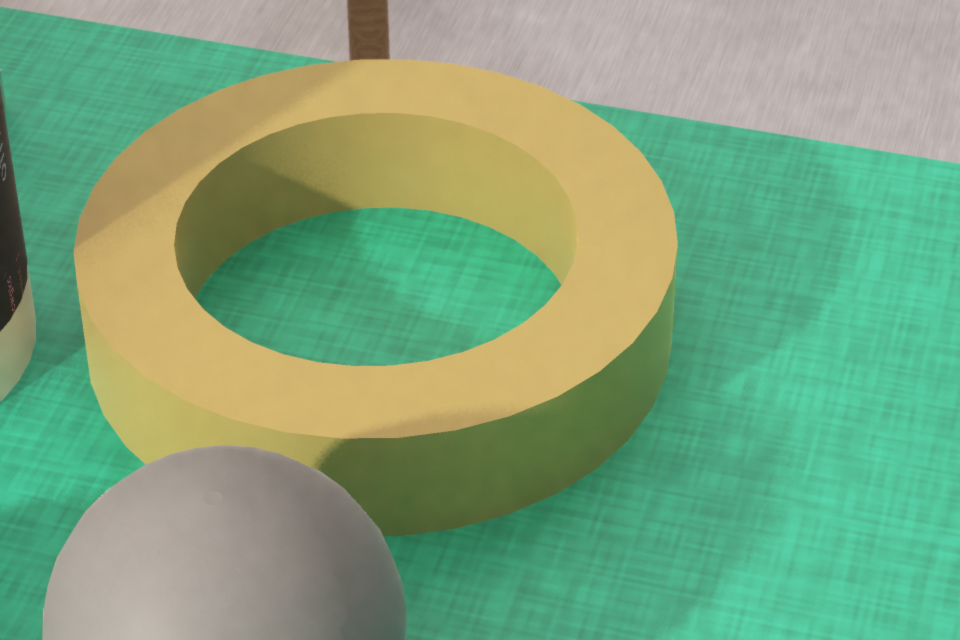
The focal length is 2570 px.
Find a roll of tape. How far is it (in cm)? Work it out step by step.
Position in the image: (384, 154)
Endpoints: (77, 278), (673, 313)
Apparent size = √((673 − 77)² + (313 − 278)²) = 597 px
Actual size ≈ 11.0 cm
Distance = focal length × actual size ÷ apparent size = 2570 × 11.0 ÷ 597 = 47.4 cm
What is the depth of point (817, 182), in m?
0.534
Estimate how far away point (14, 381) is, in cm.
48.7
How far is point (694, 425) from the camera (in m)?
0.478
